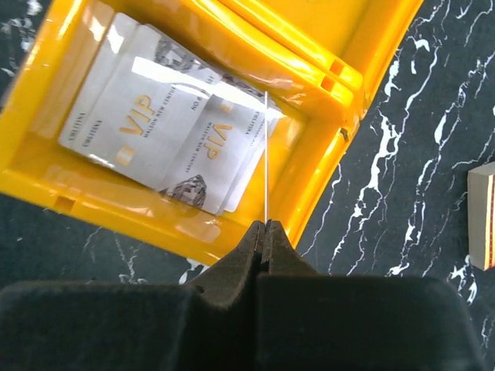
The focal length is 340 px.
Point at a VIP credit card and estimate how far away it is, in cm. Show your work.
Pixel: (158, 92)
Edges: (113, 169), (181, 46)
Apparent size = √((181 - 113)² + (169 - 46)²) = 141 px
Physical size ≈ 8.6 cm
Depth = focal length · physical size / apparent size = 340 · 8.6 / 141 = 20.7 cm
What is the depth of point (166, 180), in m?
0.227
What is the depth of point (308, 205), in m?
0.232
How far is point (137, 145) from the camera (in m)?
0.208
